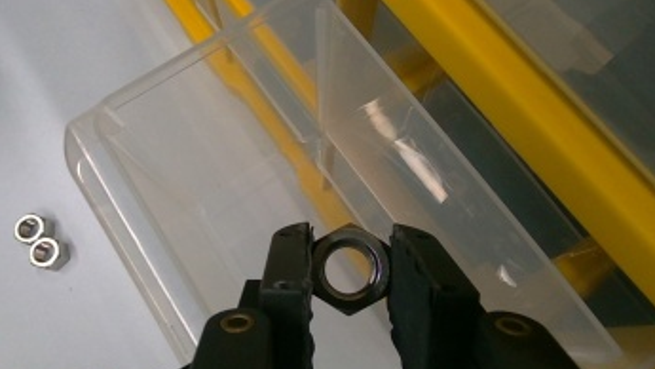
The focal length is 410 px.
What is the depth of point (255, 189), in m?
0.300
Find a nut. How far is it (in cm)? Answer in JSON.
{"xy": [48, 250], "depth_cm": 28.8}
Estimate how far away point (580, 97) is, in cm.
8.2
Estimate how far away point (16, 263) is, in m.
0.289
